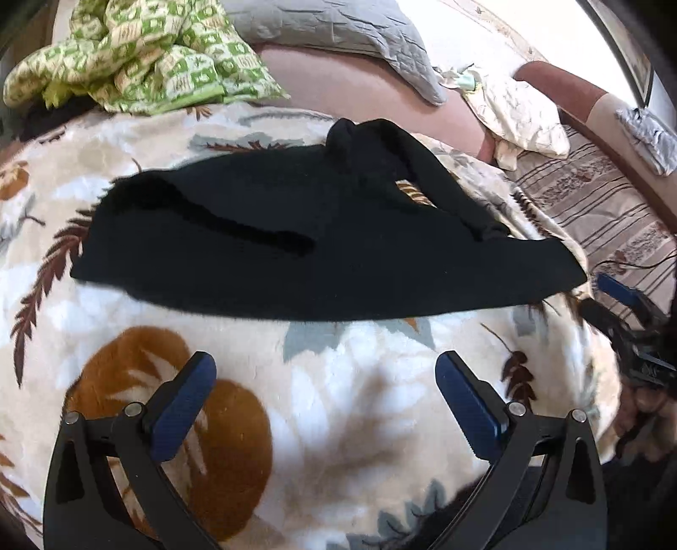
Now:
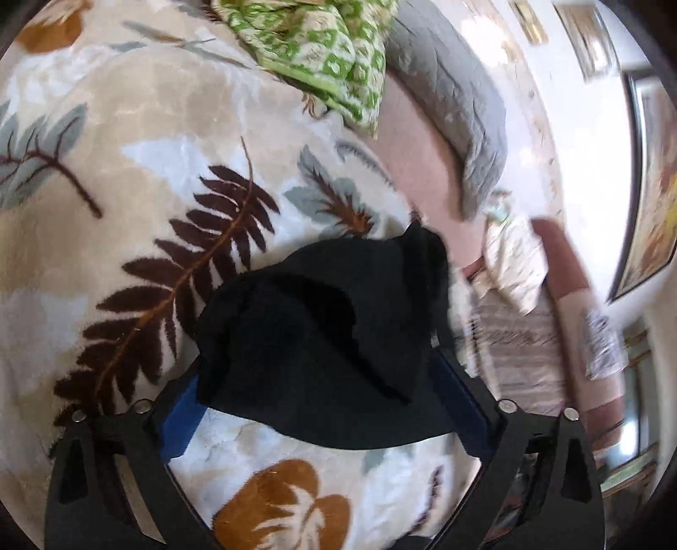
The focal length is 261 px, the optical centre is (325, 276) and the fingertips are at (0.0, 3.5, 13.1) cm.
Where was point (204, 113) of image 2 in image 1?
[92, 160]
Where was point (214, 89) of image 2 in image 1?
[91, 148]
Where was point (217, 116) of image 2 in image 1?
[104, 157]
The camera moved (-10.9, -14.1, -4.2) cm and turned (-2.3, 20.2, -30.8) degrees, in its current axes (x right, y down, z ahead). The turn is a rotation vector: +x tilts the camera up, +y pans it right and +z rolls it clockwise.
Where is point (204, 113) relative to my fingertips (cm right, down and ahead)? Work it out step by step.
Same point in image 1: (92, 160)
Lens distortion: too large to triangulate
Depth by eye ≈ 11.9 cm
Right of the camera ≈ -7.1 cm
Down from the camera ≈ -9.6 cm
Offset = (right, down, depth) - fingertips = (-7.1, -9.6, 11.9) - (0.0, 3.5, 13.1) = (-7.1, -13.1, -1.2) cm
Between the fingers? no
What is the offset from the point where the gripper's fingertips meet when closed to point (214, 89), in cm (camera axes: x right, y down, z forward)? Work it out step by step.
Same point in image 1: (91, 148)
Lens distortion: too large to triangulate
Depth by eye ≈ 11.7 cm
Right of the camera ≈ -6.7 cm
Down from the camera ≈ -11.3 cm
Offset = (right, down, depth) - fingertips = (-6.7, -11.3, 11.7) - (0.0, 3.5, 13.1) = (-6.7, -14.8, -1.4) cm
Between the fingers? no
